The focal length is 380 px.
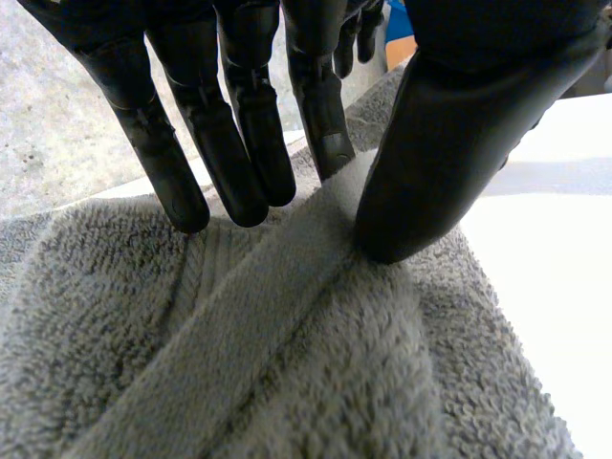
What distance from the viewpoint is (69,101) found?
547 mm

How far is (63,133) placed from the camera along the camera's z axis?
546mm

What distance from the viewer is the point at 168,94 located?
2.161 feet

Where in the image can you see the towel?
(316, 403)

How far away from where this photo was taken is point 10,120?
1.636 feet

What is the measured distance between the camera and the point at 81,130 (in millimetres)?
563

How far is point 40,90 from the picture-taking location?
521mm

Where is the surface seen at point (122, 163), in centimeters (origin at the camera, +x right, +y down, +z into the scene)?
(-30.2, -11.3, 61.2)

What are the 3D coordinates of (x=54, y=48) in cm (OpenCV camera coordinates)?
(-35.9, -26.2, 52.8)

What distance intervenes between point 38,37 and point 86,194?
0.727 feet

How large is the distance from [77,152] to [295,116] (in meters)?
0.50

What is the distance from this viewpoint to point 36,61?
1.690 ft

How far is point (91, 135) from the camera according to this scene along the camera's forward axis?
0.57 m
